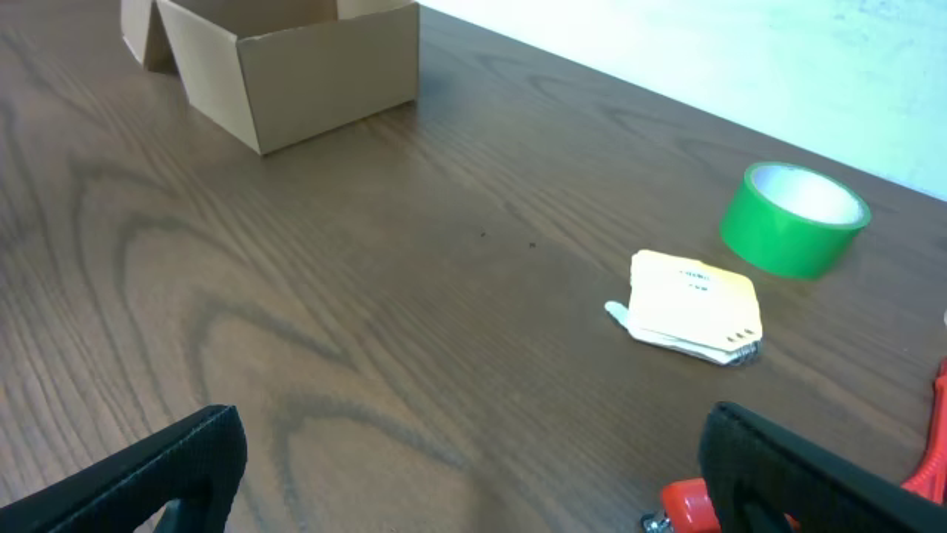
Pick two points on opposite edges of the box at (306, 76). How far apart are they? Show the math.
Real size ~ 22.3 cm
Edge pixels: (182, 76), (416, 76)
Size in pixels = 416 - 182 = 234 px
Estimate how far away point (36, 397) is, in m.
0.243
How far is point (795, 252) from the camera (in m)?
0.350
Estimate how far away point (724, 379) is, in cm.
28.8
